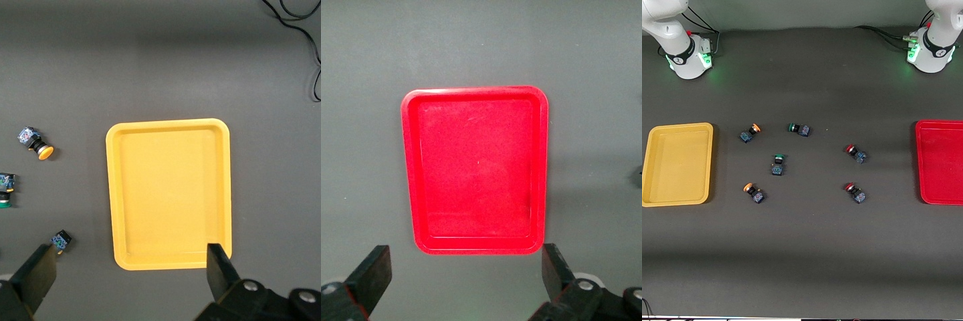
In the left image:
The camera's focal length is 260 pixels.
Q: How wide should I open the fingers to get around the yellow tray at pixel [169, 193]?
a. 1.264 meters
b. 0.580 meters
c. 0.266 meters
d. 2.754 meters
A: c. 0.266 meters
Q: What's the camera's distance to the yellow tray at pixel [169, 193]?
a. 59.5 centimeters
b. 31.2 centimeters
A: a. 59.5 centimeters
